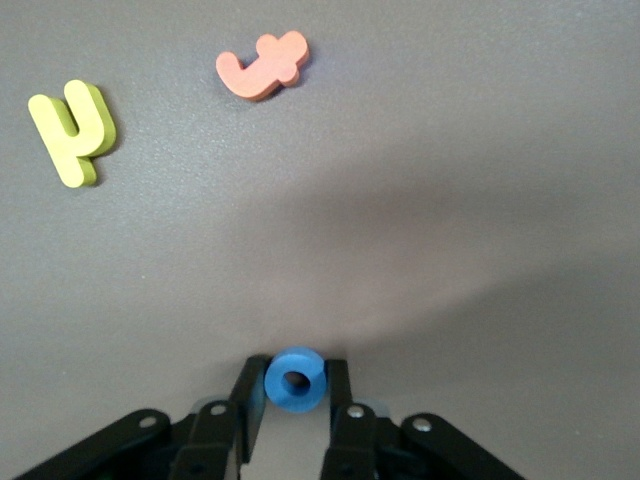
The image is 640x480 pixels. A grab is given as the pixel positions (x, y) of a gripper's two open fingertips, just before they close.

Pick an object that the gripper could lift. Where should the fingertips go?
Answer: [[32, 157], [141, 114]]

